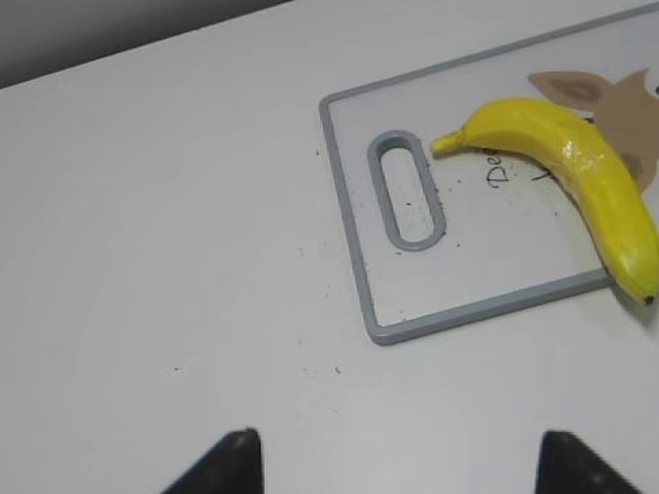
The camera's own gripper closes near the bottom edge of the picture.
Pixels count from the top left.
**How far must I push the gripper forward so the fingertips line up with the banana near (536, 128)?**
~13.7 inches.

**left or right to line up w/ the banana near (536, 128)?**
Right.

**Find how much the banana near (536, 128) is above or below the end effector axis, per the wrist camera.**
Up by 1.1 inches.

